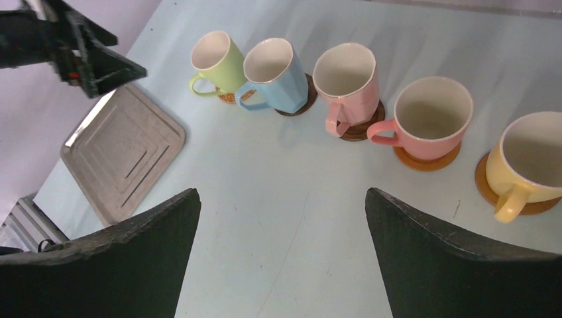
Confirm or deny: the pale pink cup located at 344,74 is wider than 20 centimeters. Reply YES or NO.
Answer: NO
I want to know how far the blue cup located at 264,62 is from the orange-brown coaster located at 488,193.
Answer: Approx. 36.7 centimeters
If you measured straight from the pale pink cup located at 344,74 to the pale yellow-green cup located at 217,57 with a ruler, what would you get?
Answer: Approx. 24.6 centimeters
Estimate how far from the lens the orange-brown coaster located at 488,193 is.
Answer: Approx. 36.2 centimeters
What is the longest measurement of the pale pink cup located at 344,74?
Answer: Approx. 11.4 centimeters
